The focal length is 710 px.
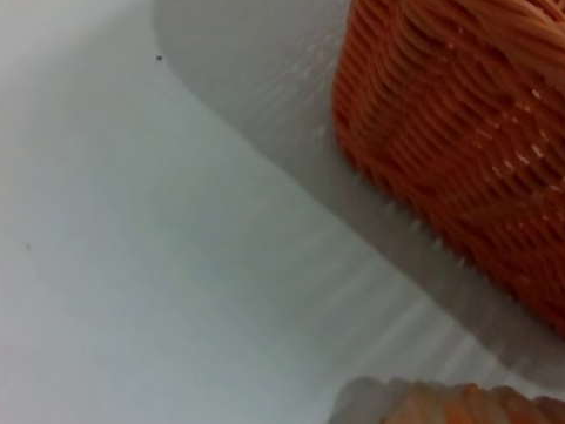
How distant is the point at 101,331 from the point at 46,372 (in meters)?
0.017

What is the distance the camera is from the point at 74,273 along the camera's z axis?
18.7cm

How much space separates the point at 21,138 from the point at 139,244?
43 millimetres

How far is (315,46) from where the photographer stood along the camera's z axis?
0.262m

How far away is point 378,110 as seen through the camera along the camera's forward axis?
207mm

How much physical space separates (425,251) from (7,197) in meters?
0.133

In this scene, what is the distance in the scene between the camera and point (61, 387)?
0.569 feet

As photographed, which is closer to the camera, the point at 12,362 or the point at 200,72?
the point at 12,362

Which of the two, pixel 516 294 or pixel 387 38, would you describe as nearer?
pixel 387 38

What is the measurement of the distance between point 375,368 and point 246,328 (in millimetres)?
43

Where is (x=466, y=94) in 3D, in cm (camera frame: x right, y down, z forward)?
(4.7, -3.0, 18.1)

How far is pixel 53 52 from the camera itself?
0.212 metres

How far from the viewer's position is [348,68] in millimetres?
215

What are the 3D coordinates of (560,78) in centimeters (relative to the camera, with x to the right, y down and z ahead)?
(6.0, -2.9, 15.5)

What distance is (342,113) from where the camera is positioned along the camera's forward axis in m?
0.229

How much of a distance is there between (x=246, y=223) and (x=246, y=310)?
2.8 cm

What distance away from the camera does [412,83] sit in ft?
0.629

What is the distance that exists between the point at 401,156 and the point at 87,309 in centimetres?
10.1

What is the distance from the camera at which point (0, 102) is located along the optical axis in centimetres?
19.8

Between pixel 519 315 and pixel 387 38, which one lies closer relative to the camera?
pixel 387 38

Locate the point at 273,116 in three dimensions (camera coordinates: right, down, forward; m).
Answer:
(-0.003, -0.032, 0.239)
